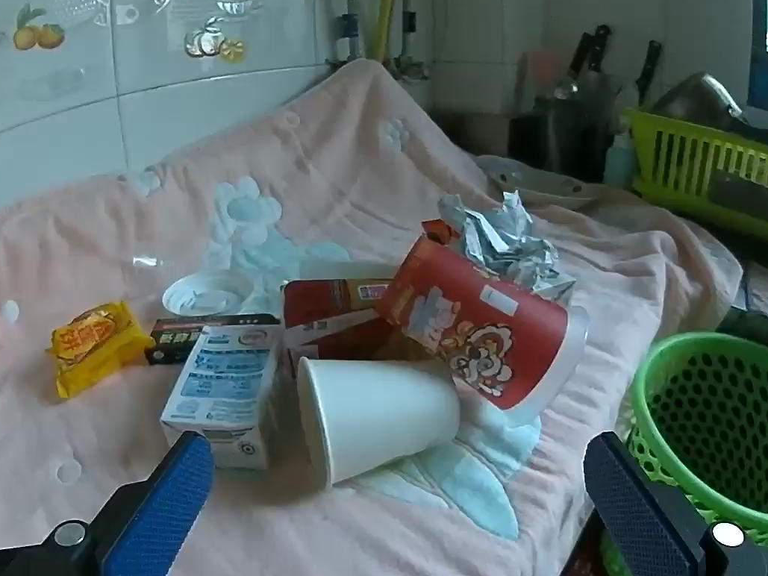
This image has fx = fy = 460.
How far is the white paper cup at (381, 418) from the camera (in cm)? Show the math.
Real span ≈ 6.0 cm
Endpoints: (366, 361), (393, 463)
Span in pixels = sqrt((393 - 366)^2 + (463 - 361)^2) = 106 px
Depth = focal length * real span / span in pixels = 460 * 6.0 / 106 = 26.0 cm
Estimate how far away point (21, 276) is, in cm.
36.4
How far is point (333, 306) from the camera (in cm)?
31.3
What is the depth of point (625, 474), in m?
0.086
